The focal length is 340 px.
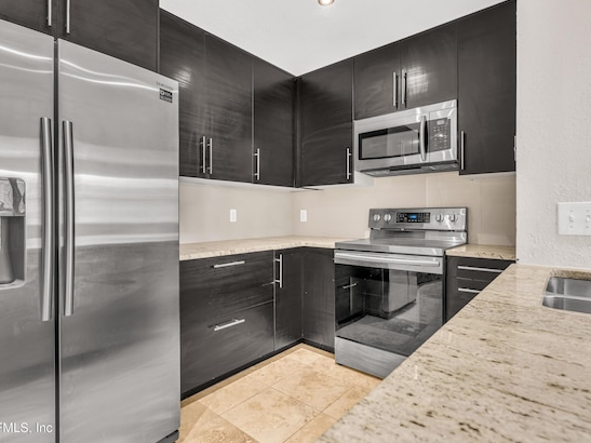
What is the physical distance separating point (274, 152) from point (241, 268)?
40.9 inches

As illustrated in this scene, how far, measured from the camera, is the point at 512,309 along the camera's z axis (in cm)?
81

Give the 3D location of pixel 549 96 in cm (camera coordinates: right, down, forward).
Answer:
(99, -49, 136)

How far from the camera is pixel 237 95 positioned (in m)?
2.45

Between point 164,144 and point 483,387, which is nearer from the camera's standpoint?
point 483,387

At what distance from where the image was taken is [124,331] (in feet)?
4.67

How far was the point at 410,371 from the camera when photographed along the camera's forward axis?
495 millimetres

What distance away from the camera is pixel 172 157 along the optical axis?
159cm

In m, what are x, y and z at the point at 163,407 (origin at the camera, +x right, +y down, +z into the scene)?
(-0.63, 0.89, 1.59)

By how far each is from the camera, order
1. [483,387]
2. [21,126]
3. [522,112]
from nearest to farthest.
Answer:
[483,387], [21,126], [522,112]

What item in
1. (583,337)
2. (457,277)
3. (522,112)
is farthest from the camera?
(457,277)

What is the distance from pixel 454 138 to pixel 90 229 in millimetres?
2141

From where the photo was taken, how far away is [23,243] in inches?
44.6

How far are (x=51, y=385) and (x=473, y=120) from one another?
2.56 meters

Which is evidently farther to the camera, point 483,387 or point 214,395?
point 214,395

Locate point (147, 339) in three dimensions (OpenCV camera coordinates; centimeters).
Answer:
(-68, 54, 151)

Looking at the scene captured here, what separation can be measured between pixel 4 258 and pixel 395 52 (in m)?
2.56

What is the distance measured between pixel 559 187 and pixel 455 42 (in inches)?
53.4

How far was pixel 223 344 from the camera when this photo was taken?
2.17 meters

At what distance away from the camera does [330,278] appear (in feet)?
8.57

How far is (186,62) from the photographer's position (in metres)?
2.11

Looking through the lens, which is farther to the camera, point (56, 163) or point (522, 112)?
point (522, 112)

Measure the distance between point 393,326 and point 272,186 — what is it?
142 cm
